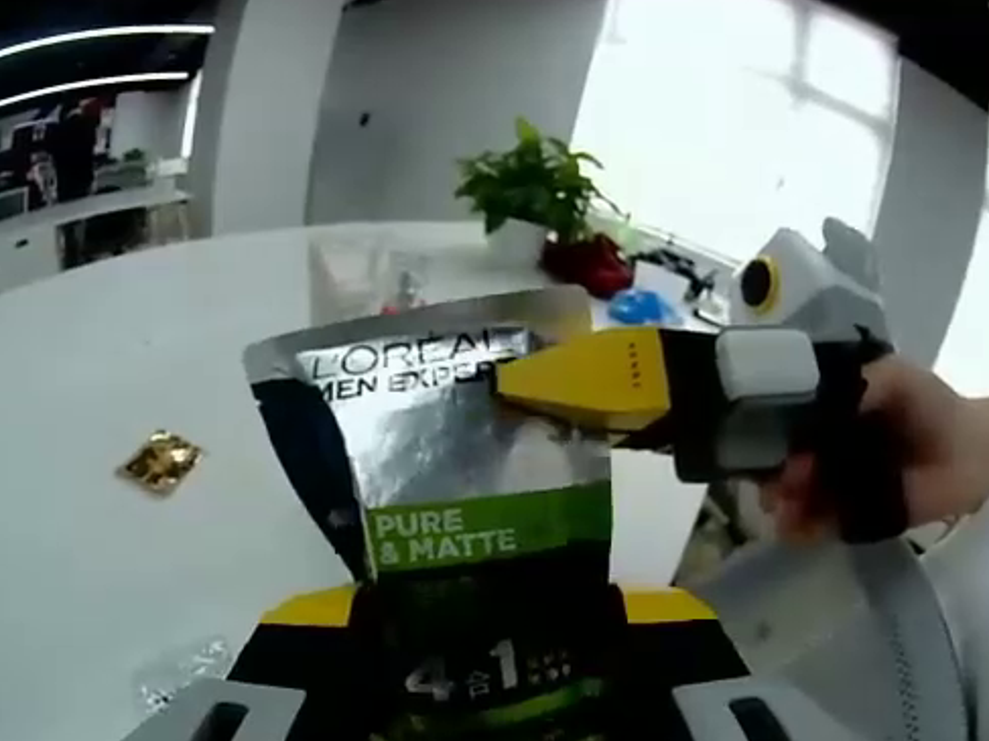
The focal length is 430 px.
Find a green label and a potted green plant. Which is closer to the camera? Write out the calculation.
Green label: pixel (484, 528), depth: about 10.9 cm
Potted green plant: pixel (535, 193), depth: about 83.9 cm
Comparison: 10.9 < 83.9
Closer to the camera: green label
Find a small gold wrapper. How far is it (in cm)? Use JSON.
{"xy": [169, 457], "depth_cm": 28.2}
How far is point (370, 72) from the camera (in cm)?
246.8
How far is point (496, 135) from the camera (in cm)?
229.0
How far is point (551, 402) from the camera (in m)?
0.117
